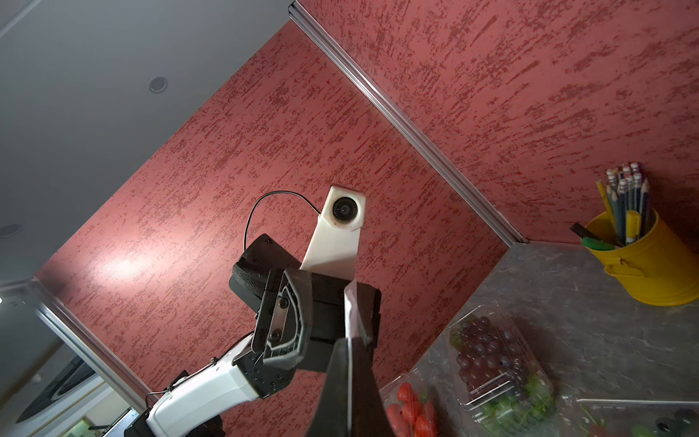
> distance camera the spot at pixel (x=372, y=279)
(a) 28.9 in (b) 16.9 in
(a)
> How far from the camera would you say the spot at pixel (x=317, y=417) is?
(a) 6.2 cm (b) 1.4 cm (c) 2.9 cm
(a)
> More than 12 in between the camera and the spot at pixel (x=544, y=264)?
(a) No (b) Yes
(b)
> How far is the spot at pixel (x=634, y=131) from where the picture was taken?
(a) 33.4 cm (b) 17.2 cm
(a)
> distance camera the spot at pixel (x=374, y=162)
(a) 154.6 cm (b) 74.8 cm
(b)
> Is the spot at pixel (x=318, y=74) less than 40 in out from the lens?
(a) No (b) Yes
(b)
